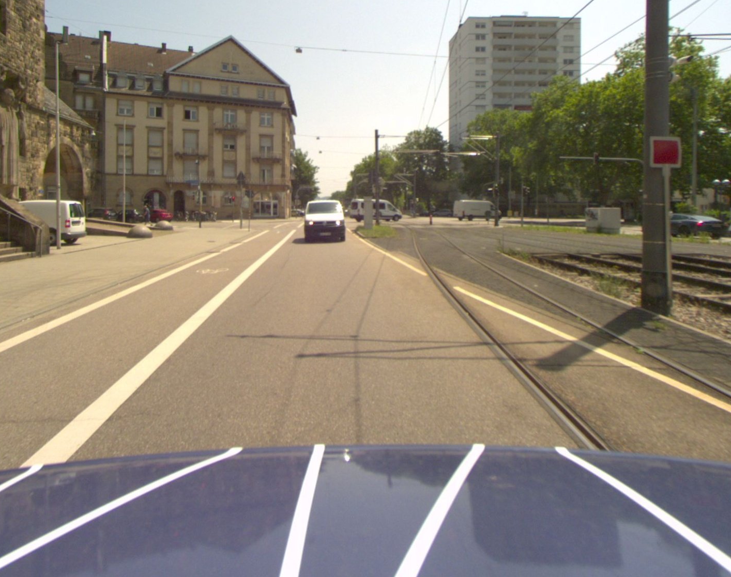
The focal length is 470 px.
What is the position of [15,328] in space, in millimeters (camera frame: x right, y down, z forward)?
(-5137, 585, 6553)

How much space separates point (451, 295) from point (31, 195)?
79.4 ft

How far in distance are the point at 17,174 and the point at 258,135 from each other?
139 ft

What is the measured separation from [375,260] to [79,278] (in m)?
7.85

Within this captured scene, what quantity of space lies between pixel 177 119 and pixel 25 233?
46989 millimetres

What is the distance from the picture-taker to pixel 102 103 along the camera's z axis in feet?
164

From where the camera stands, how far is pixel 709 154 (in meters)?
55.0

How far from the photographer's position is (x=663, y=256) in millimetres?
15860

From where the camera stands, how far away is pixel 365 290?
9172mm

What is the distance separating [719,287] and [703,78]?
49.8m

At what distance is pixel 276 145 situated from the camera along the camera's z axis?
6158 centimetres

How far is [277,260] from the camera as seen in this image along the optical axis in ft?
48.7

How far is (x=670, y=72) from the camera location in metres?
47.6

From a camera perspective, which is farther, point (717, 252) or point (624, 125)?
point (624, 125)

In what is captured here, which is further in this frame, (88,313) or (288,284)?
(288,284)

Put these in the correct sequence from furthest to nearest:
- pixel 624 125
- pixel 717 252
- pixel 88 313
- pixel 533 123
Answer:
1. pixel 533 123
2. pixel 624 125
3. pixel 717 252
4. pixel 88 313

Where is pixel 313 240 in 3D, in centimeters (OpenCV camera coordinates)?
(-286, -250, 2373)

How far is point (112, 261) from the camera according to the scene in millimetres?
14363

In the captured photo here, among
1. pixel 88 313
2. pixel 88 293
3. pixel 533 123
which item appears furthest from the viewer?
pixel 533 123

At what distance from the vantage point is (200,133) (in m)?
56.2

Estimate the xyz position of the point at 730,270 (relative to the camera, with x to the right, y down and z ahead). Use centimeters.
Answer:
(947, -60, 1357)

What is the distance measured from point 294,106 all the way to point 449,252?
217 feet

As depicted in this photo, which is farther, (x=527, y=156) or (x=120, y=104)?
(x=527, y=156)
